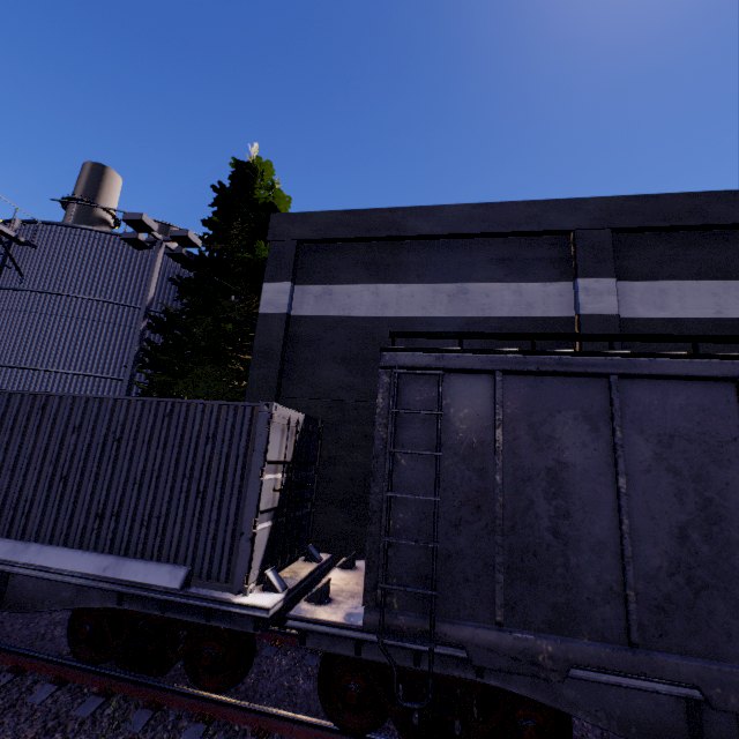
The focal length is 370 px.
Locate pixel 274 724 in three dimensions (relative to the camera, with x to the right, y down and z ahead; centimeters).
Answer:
(-119, 445, 463)

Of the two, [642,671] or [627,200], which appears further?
[627,200]

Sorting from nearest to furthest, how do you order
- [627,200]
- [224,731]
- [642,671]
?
1. [642,671]
2. [224,731]
3. [627,200]

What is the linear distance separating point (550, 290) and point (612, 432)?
6.74 meters

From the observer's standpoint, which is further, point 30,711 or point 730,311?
point 730,311

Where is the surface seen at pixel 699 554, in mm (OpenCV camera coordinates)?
(3523, 1981, 3949)

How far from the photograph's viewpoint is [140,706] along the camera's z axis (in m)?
4.91

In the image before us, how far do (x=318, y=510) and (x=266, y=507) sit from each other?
4.48 metres

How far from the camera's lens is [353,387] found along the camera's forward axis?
34.2ft

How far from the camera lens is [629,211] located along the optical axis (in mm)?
9969

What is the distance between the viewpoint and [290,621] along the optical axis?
4.54 meters

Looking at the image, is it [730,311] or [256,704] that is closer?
[256,704]

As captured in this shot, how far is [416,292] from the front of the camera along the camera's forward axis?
10781mm

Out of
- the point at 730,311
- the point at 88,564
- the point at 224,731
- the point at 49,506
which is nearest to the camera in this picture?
the point at 224,731

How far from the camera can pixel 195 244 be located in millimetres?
11898

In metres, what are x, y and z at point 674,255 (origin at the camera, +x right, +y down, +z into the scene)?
(8.05, -3.00, 9.73)

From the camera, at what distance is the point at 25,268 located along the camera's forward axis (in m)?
14.9

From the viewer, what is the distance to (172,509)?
18.3 feet

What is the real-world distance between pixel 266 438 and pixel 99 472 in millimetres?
2921

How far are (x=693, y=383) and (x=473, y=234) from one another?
299 inches

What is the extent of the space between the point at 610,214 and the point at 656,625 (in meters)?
9.92

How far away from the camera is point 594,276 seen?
9766mm

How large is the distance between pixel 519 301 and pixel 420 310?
2682mm
